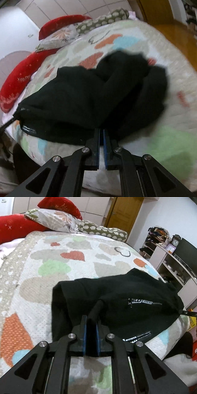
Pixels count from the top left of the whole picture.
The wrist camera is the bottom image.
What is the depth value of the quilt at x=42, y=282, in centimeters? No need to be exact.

Maybe 19 cm.

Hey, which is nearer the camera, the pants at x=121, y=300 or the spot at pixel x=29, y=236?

the pants at x=121, y=300

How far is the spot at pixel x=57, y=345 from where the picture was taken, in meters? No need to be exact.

The depth is 0.07 m.

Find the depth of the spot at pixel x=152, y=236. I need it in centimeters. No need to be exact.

About 162 cm.

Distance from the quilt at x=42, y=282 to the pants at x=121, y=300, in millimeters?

Best guess: 181 mm.

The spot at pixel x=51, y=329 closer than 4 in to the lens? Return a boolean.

false

